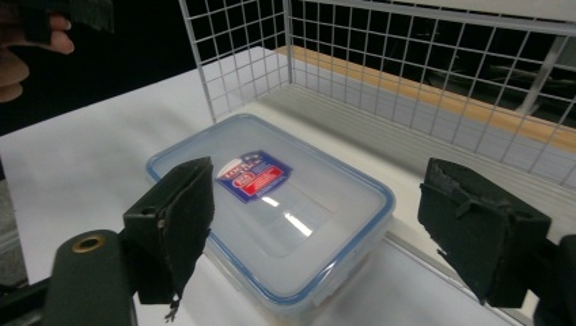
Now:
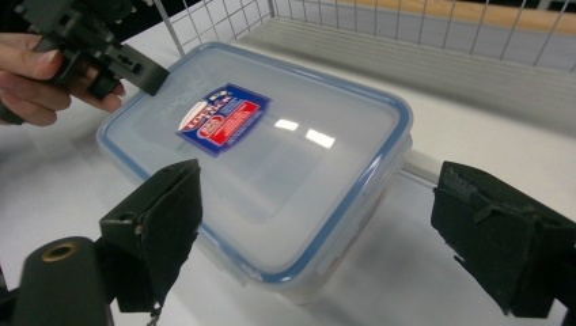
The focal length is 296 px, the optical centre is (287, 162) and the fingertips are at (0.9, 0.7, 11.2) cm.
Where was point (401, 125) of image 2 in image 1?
[387, 207]
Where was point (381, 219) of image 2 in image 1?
[364, 275]
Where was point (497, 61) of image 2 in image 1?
[472, 154]
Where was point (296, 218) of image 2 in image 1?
[302, 262]
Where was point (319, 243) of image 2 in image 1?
[318, 280]
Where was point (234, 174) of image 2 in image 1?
[259, 219]
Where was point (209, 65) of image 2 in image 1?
[245, 132]
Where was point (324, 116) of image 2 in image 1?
[332, 189]
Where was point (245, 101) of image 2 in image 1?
[272, 166]
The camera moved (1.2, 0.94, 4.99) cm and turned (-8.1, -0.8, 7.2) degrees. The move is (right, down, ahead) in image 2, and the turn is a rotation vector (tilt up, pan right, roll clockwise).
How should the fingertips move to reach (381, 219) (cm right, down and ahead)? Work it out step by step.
Same point in image 1: (364, 275)
Lens distortion: small
Corrected for the turn = (364, 275) rotated by (8.1, 0.8, -7.2) degrees = (376, 219)
Shift in x = 376 - 381 = -5 px, too small to triangulate
Depth ≈ 20.2 cm
Right of the camera = (x - centre x) · depth / focal length = (381 - 287) · 20.2 / 296 = 6.4 cm
Down from the camera = (y - centre y) · depth / focal length = (219 - 162) · 20.2 / 296 = 3.9 cm
From the fingertips = (right, down, depth) - fingertips = (6.4, 3.9, 20.2) - (0.9, 0.7, 11.2) = (5.5, 3.2, 9.0) cm
Is that point where the fingertips would close? no
